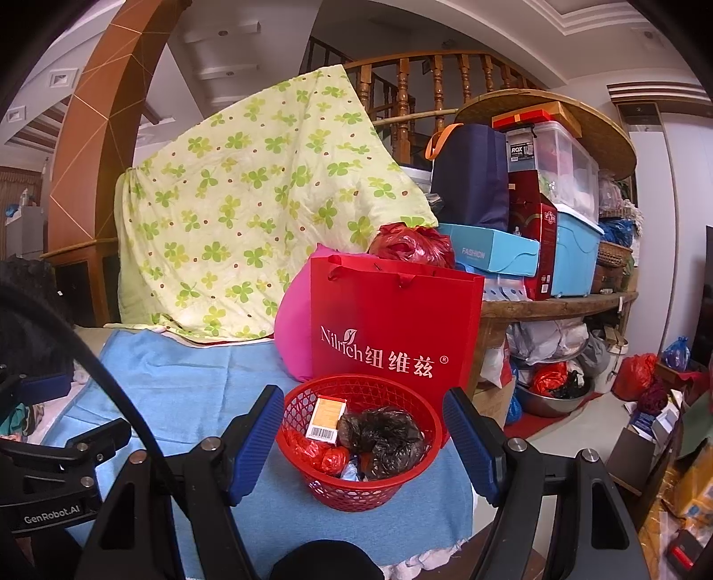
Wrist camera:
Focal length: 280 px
Prompt: How much further from the lens than the surface at (262, 532) is the surface at (197, 109) in centimeters? Round it. Write numbers in words.
Response: two hundred twenty-three centimetres

Prompt: Find out if the surface at (371, 454) is farther than 20 centimetres from the camera
Response: yes

Prompt: Which is closest to the camera between the surface at (542, 431) and the surface at (398, 170)?
Response: the surface at (398, 170)

Prompt: Say which is more distant from the camera: the surface at (150, 267) or the surface at (292, 113).
Response: the surface at (292, 113)

Prompt: For the log: distance between the surface at (398, 170) and the surface at (542, 431) in centimeters? Round it. Write numbers in words.
Response: one hundred thirty-one centimetres

